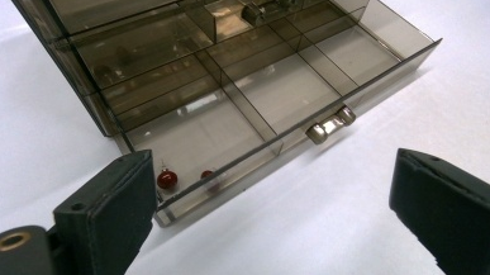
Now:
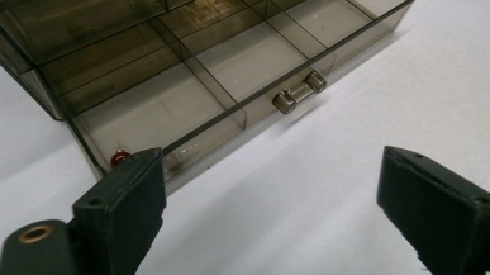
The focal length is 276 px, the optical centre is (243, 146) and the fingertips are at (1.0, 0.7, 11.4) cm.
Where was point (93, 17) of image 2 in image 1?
[150, 49]
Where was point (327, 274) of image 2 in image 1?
out of view
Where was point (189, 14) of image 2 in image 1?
[231, 45]
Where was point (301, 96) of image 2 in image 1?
[332, 129]
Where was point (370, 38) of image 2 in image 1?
[395, 75]
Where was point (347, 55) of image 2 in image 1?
[373, 90]
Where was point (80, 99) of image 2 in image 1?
[129, 118]
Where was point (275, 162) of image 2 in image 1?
[305, 188]
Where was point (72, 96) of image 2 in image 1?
[123, 116]
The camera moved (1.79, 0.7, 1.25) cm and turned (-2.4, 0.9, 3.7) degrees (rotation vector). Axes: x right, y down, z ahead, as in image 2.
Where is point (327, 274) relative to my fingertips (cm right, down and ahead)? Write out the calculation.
Match in image 1: out of view, so can't triangulate
Depth by eye: about 12.8 cm
Right of the camera = (x - centre x) * depth / focal length = (327 - 243) * 12.8 / 276 = 3.9 cm
Down from the camera = (y - centre y) * depth / focal length = (274 - 146) * 12.8 / 276 = 5.9 cm
From the fingertips = (right, down, depth) - fingertips = (3.9, 5.9, 12.8) - (1.0, 0.7, 11.4) = (2.9, 5.2, 1.4) cm
Between the fingers? no
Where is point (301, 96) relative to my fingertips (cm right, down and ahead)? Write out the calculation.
Match in image 1: (332, 129)
Lens distortion: small
With the camera's turn undone = (332, 129) rotated by (2.4, -0.9, -3.7) degrees = (326, 112)
Shift in x = 326 - 301 = 25 px
Pixels from centre = 326 - 243 = 83 px
Depth = (focal length * move right - pixels from centre * move ahead) / shift = (276 * 1.79 - 83 * 1.25) / 25 = (494.04 - 103.75) / 25 = 390.29 / 25 = 15.6 cm
Right of the camera = (x - centre x) * depth / focal length = (301 - 243) * 15.6 / 276 = 3.3 cm
Down from the camera = (y - centre y) * depth / focal length = (96 - 146) * 15.6 / 276 = -2.8 cm
From the fingertips = (right, down, depth) - fingertips = (3.3, -2.8, 15.6) - (1.0, 0.7, 11.4) = (2.3, -3.5, 4.2) cm
Between the fingers? no
